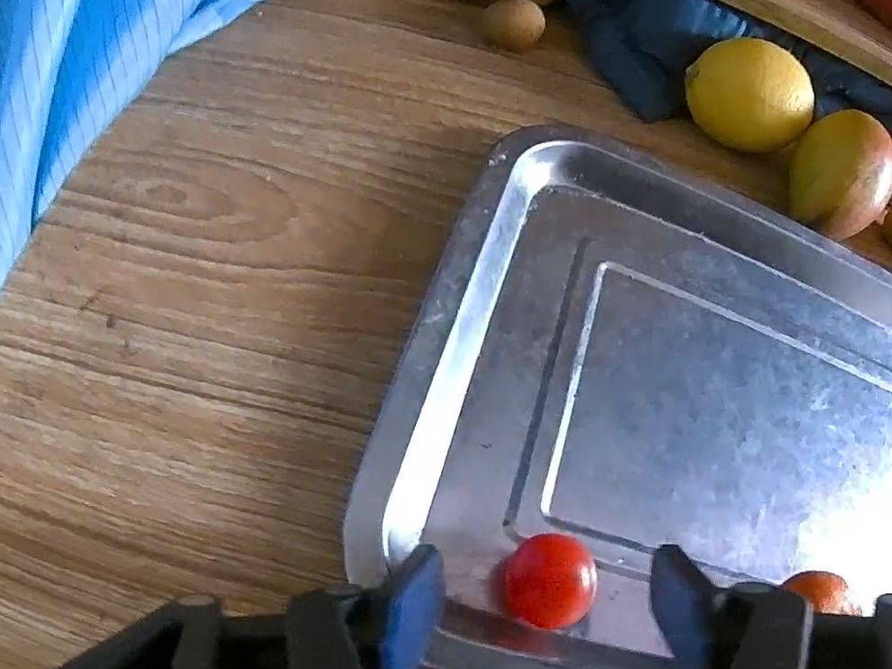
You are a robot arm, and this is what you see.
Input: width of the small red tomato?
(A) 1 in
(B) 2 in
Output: (A)
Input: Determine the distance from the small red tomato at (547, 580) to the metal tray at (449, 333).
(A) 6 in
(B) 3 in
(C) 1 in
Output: (B)
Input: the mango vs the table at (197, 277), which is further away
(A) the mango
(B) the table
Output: (A)
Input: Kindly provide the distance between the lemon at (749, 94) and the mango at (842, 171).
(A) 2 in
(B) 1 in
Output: (A)
